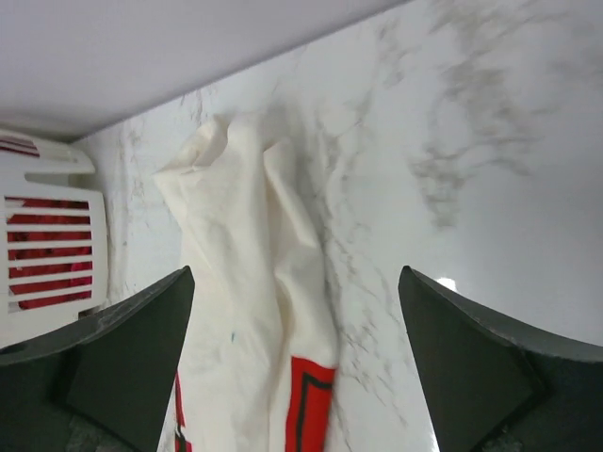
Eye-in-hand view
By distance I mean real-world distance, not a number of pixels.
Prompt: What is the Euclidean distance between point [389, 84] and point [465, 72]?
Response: approximately 5cm

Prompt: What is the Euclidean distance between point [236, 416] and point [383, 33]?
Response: approximately 32cm

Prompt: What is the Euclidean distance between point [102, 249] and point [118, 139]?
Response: approximately 16cm

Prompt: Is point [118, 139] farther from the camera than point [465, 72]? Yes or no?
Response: yes

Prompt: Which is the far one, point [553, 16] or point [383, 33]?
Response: point [383, 33]

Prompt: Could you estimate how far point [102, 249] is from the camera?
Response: approximately 54cm

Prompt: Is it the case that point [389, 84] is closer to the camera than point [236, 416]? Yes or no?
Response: yes

